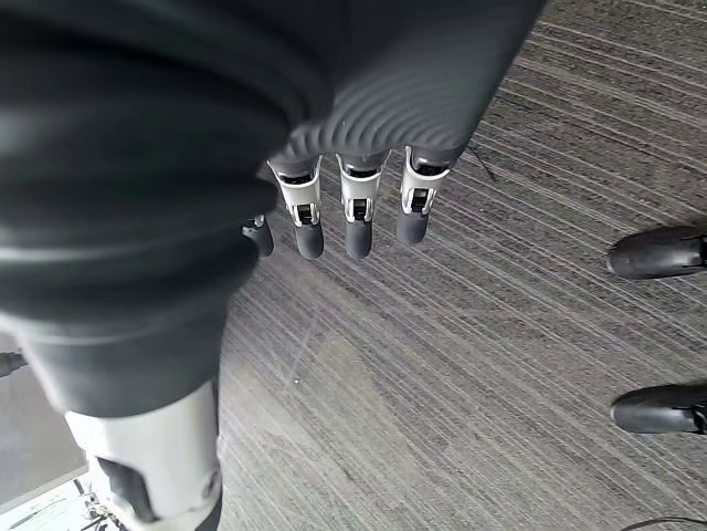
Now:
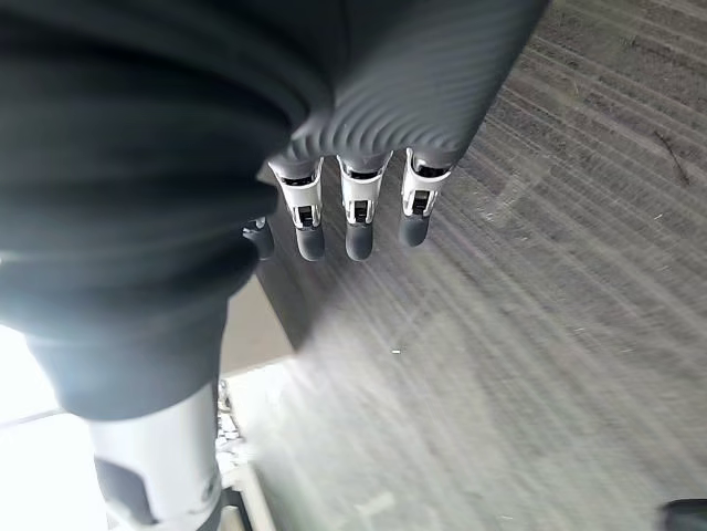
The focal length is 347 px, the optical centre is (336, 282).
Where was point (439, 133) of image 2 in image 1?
on the gripper
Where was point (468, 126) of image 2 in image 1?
on the gripper
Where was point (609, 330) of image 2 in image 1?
[468, 311]
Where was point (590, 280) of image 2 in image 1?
[445, 271]
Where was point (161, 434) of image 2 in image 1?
on the gripper
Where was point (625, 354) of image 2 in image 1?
[485, 328]
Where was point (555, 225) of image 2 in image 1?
hidden
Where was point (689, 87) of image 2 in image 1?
hidden
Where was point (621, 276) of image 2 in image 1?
[466, 262]
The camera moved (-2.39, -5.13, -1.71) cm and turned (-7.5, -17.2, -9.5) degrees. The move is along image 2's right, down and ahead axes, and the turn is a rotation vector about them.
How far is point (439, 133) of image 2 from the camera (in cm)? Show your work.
Match in image 1: it moves with the camera, so can't triangulate
Estimated depth ~ 9.5 cm
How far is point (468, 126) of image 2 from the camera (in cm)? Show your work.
Match in image 1: it moves with the camera, so can't triangulate
Estimated depth ~ 9.8 cm
